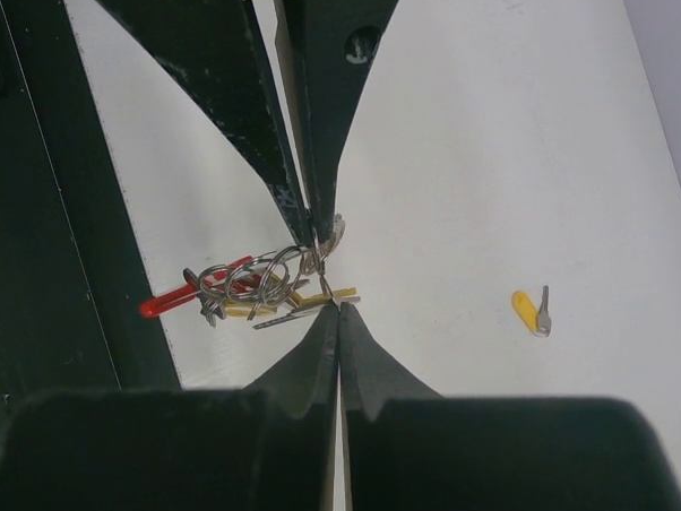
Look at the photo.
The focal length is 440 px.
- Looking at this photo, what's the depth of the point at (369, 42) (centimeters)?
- About 9.2 cm.
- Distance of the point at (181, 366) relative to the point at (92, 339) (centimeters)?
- About 6.1 cm.
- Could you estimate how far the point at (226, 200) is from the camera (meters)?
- About 0.342 m.
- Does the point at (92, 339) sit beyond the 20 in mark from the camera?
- Nope.
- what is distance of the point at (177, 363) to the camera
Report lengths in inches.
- About 12.2 in.
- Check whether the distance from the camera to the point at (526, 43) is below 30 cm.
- Nope.
